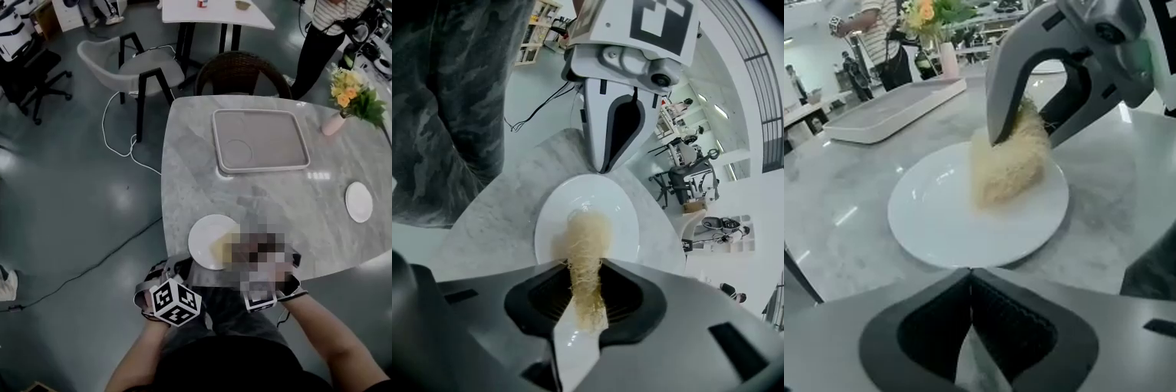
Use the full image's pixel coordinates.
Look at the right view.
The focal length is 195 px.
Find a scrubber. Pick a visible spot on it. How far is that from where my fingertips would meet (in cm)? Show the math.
Where the fingertips would meet: pixel (982, 264), depth ≈ 11.0 cm
Scrubber: pixel (1008, 170), depth ≈ 14.5 cm
Forward = object depth - fingertip depth = 14.5 - 11.0 = 3.5 cm
Right of the fingertips ≈ 2.2 cm
Down from the fingertips ≈ -5.7 cm
Straight-line distance = sqrt(forward^2 + right^2 + down^2) = sqrt(3.5^2 + 2.2^2 + (-5.7)^2) = 7.0 cm
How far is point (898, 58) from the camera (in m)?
1.226
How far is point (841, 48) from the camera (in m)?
4.356
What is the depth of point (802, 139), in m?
2.719
